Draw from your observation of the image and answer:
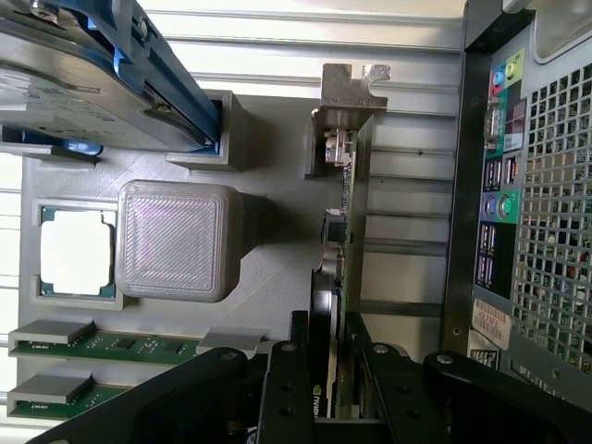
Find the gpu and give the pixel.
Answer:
[338,231]

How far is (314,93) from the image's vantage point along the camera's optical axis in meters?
0.230

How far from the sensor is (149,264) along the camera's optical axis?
0.278ft

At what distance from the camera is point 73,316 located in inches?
9.16

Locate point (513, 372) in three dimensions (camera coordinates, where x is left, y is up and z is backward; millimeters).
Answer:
(-102, -69, -169)

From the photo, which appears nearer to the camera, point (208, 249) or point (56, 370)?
point (208, 249)

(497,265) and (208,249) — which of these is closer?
(208,249)

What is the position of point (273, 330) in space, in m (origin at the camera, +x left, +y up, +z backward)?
(0.014, -0.066, -0.229)

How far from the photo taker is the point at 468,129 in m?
0.207

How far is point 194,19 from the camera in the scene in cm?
23.2

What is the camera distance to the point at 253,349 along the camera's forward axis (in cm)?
21.0

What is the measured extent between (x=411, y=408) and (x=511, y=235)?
13.3cm

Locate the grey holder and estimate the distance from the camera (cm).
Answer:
(269, 273), 22.7 cm

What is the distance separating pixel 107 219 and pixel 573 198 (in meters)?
0.235

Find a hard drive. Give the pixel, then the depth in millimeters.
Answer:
(83,87), 113 millimeters

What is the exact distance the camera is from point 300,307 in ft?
0.747

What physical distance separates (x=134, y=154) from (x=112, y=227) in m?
0.047

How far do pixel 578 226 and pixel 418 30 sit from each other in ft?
0.511

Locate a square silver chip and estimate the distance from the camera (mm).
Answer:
(78, 255), 217 mm

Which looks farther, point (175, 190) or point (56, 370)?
point (56, 370)

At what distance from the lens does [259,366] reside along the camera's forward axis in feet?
0.352
